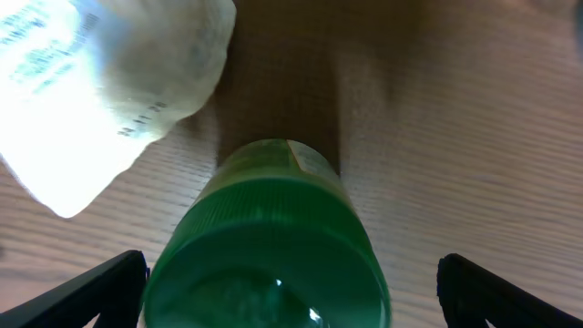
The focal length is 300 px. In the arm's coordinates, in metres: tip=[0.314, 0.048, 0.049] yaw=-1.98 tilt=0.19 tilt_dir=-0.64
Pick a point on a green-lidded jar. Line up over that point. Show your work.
Green-lidded jar: pixel (268, 264)
Where the gripper would land: (290, 269)
Offset right in the image: about -0.005 m
Offset up in the image: about 0.015 m
Image right, in the arm's axes = (cos(yaw), sin(yaw)) = (cos(-1.98), sin(-1.98)) = (-0.398, -0.917)
Image up, in the arm's axes = (-sin(yaw), cos(yaw)) = (0.917, -0.398)
Move = offset right * image right + offset up * image up = -0.005 * (-0.398, -0.917) + 0.015 * (0.917, -0.398) = (0.016, -0.001) m
Goal = tip + move = (0.314, 0.048) + (0.016, -0.001) = (0.330, 0.047) m
Distance to move = sqrt(0.016^2 + (-0.001)^2) = 0.016 m
Lined up to begin with (within 0.02 m)? 0.016 < 0.02, so yes
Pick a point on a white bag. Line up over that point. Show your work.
White bag: pixel (112, 63)
Where the gripper would land: (290, 269)
Offset right in the image: about -0.057 m
Offset up in the image: about 0.064 m
Image right, in the arm's axes = (cos(yaw), sin(yaw)) = (cos(-1.98), sin(-1.98)) = (-0.398, -0.917)
Image up, in the arm's axes = (-sin(yaw), cos(yaw)) = (0.917, -0.398)
Move = offset right * image right + offset up * image up = -0.057 * (-0.398, -0.917) + 0.064 * (0.917, -0.398) = (0.081, 0.027) m
Goal = tip + move = (0.314, 0.048) + (0.081, 0.027) = (0.395, 0.075) m
Distance to move = sqrt(0.081^2 + 0.027^2) = 0.085 m
Lined up to begin with (within 0.02 m)? 0.085 >= 0.02, so no
